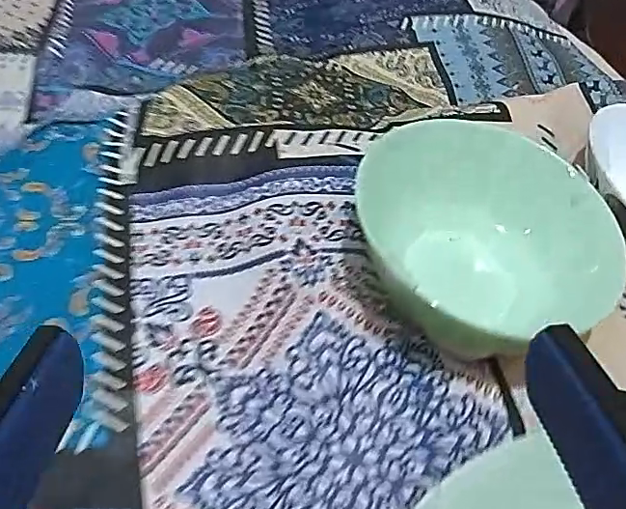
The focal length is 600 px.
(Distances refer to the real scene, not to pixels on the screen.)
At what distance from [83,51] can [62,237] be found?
24.4 centimetres

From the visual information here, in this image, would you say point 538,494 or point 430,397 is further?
point 430,397

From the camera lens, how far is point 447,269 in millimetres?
308

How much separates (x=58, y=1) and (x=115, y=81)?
0.548ft

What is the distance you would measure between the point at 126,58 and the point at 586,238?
372mm

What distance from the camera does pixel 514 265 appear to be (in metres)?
0.313

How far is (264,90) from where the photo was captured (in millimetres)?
413

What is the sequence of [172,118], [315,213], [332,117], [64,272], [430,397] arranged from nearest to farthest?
[430,397]
[64,272]
[315,213]
[172,118]
[332,117]

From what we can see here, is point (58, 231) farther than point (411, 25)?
No

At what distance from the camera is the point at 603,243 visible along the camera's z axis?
0.931ft

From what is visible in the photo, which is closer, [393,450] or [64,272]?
[393,450]

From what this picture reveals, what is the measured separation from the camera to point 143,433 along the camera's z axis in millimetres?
241

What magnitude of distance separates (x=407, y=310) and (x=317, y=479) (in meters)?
0.084

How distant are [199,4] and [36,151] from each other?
27.6cm

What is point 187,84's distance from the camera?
394 millimetres

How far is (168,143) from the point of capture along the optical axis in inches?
13.03

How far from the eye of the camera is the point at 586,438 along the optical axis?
0.286 ft

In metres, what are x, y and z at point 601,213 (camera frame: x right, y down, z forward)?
(0.155, -0.018, 0.292)

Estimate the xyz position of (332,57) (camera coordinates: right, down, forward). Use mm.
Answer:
(17, -170, 495)

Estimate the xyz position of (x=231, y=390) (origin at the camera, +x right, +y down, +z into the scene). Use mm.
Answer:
(-36, 61, 259)

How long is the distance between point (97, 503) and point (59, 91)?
0.342m

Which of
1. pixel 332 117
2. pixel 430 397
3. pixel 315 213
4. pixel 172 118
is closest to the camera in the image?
pixel 430 397

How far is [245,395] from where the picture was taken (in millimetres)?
258
